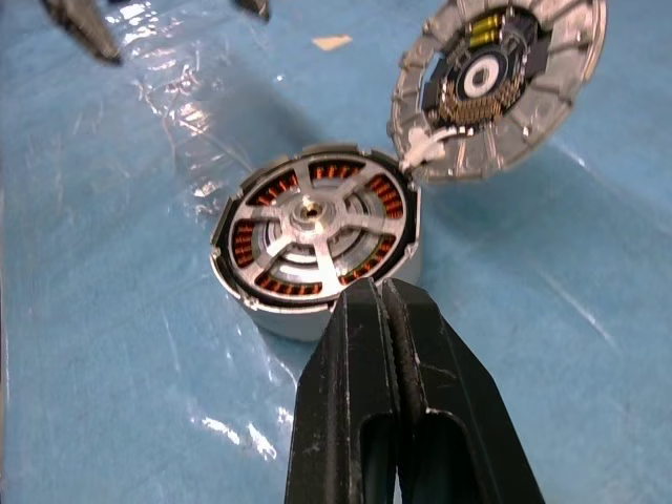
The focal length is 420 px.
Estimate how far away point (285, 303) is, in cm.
16.1
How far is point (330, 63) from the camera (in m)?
0.32
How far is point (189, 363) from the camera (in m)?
0.19
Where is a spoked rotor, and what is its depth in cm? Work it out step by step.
Pixel: (306, 226)
Opposite edges: (228, 291), (411, 180)
Span in pixels = √((411 − 228)² + (291 − 180)²) = 214 px
Actual span ≈ 9.0 cm
Depth = focal length × actual span ÷ span in pixels = 420 × 9.0 ÷ 214 = 17.7 cm
